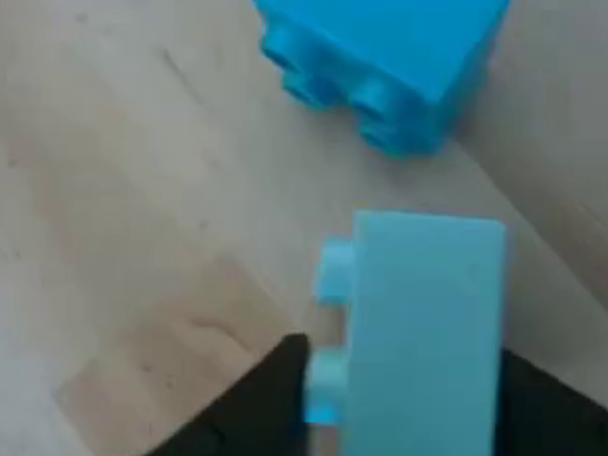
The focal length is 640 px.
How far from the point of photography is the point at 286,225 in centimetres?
11.5

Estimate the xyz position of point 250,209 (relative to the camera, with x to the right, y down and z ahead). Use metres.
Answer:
(-0.010, -0.003, 0.117)

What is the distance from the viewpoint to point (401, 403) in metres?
0.081

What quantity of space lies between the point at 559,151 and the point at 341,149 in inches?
1.49

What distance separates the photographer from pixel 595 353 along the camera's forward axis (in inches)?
4.12

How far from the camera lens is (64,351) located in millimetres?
119

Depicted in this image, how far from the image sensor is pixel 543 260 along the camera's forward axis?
0.108 m

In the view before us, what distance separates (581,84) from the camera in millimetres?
110

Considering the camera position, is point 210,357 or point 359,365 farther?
point 210,357

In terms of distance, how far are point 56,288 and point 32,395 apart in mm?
20

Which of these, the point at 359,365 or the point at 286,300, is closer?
the point at 359,365

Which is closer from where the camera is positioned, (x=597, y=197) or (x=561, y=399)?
(x=561, y=399)

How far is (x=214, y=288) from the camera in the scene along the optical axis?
0.381 ft

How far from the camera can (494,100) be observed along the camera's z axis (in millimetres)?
112

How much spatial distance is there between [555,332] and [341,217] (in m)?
0.041

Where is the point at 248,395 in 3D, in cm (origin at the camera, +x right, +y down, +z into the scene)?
(-0.7, 2.1, 8.0)

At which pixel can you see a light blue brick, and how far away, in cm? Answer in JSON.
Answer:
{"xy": [422, 343], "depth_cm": 8.2}

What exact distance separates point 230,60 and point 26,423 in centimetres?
7.7
